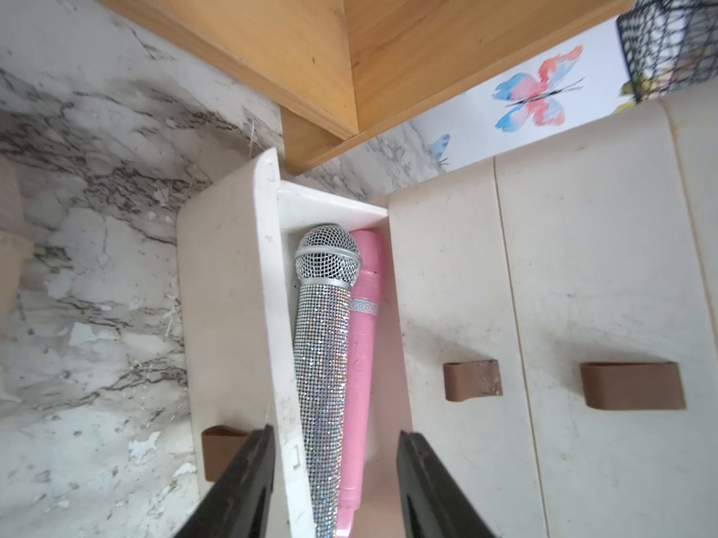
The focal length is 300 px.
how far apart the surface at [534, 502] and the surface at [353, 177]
The straight-line distance between the surface at [534, 502] and the surface at [353, 177] is 30.5 centimetres.
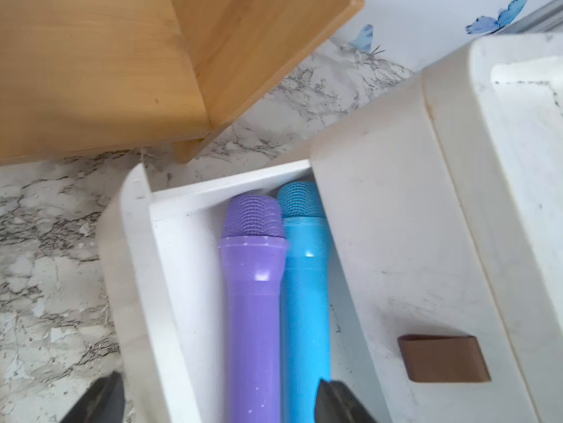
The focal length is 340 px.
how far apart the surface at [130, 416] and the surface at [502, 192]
The straight-line distance between the surface at [130, 416] and the surface at [502, 192] is 28.5 centimetres.
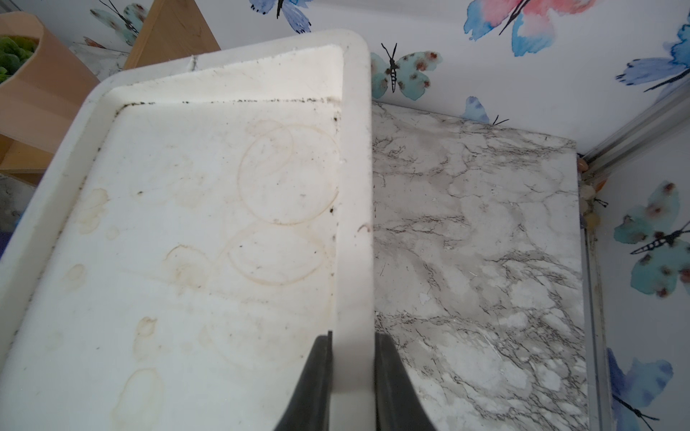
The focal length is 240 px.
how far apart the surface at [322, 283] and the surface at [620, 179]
The straight-line distance between the surface at [322, 283] and the surface at [620, 179] is 53.1 centimetres.
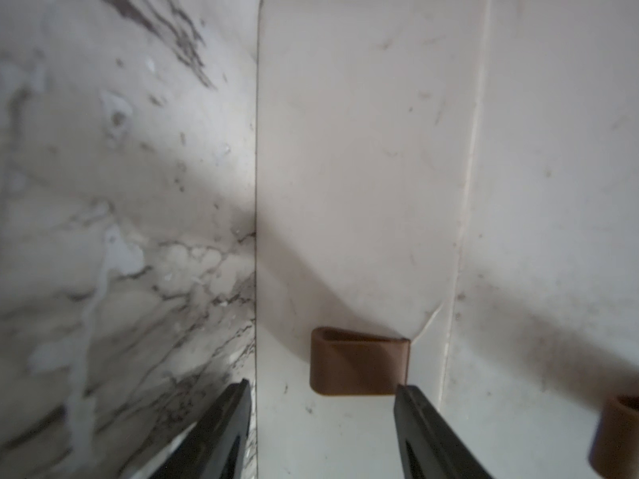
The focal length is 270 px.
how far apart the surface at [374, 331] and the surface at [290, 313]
The straight-line distance between the surface at [374, 331] and the surface at [290, 313] is 3.4 centimetres.
